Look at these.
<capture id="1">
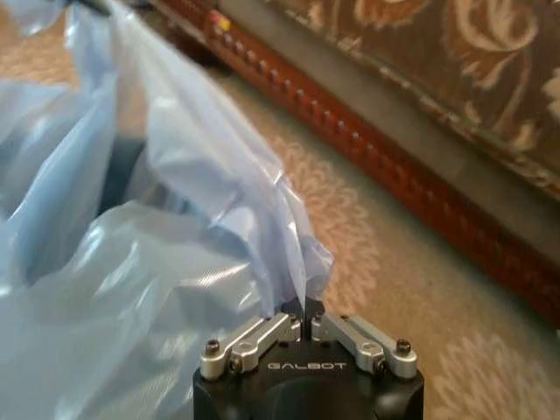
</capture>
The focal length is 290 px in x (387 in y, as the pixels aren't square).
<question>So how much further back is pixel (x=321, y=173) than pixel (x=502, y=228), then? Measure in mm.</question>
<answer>The gap is 178 millimetres.</answer>
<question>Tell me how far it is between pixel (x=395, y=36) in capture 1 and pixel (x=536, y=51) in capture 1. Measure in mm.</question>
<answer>The distance is about 203 millimetres.</answer>
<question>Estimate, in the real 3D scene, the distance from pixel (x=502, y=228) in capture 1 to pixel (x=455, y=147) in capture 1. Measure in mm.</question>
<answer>Around 167 millimetres, point to point.</answer>
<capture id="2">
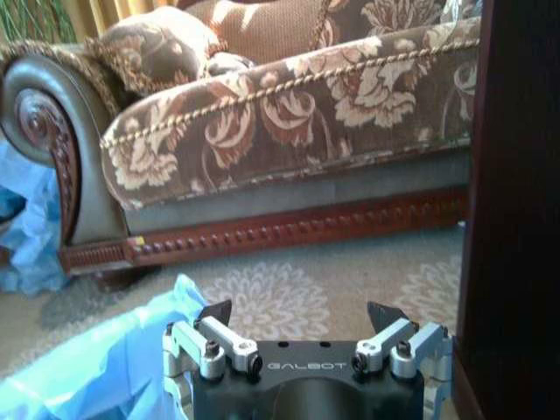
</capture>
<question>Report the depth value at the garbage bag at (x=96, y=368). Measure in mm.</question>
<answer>The camera is 308 millimetres from the garbage bag at (x=96, y=368).</answer>
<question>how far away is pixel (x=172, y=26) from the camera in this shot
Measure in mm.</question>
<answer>Pixel (x=172, y=26) sits about 989 millimetres away.</answer>
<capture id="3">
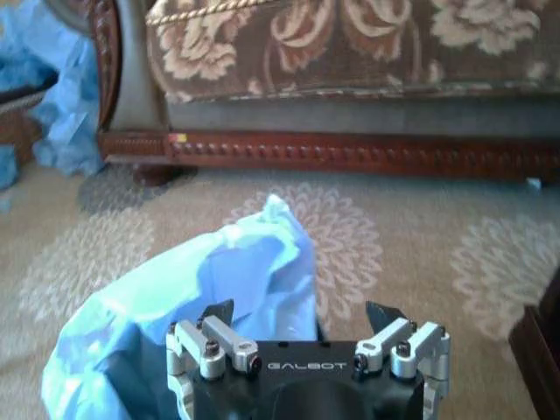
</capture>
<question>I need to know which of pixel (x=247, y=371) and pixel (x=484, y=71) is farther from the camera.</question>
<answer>Pixel (x=484, y=71) lies farther out.</answer>
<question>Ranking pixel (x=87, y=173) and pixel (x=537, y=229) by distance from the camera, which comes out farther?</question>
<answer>The more distant is pixel (x=87, y=173).</answer>
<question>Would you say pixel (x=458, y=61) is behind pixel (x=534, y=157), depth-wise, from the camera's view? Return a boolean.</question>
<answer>false</answer>
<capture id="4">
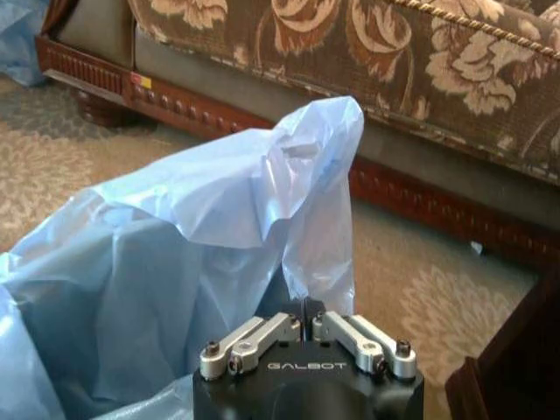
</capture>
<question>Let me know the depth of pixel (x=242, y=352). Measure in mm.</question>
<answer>Depth: 130 millimetres.</answer>
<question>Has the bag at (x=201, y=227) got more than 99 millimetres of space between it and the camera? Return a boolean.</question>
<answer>true</answer>
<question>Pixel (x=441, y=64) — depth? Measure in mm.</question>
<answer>Looks like 567 millimetres.</answer>
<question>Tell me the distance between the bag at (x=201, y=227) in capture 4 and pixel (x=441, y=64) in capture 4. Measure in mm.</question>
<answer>Approximately 574 millimetres.</answer>
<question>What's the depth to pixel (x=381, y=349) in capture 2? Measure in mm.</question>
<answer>Roughly 134 millimetres.</answer>
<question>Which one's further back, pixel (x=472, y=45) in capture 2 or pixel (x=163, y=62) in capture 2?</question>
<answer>Pixel (x=163, y=62) in capture 2, I'd say.</answer>
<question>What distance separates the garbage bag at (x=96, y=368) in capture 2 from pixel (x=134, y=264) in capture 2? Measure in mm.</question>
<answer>They're about 695 millimetres apart.</answer>
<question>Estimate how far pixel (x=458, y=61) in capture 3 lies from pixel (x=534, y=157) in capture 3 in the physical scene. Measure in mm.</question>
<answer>329 millimetres or so.</answer>
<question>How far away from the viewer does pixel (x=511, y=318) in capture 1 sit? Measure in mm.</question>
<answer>About 677 millimetres from the camera.</answer>
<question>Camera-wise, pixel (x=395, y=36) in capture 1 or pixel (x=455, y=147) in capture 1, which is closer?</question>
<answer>Pixel (x=395, y=36) in capture 1 is in front.</answer>
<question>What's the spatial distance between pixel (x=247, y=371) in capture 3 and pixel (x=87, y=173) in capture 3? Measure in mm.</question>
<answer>approx 1197 millimetres</answer>
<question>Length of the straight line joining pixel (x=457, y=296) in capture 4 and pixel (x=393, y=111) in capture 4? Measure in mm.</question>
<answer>~396 millimetres</answer>
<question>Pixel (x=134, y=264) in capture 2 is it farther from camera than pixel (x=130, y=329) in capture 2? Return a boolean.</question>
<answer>true</answer>
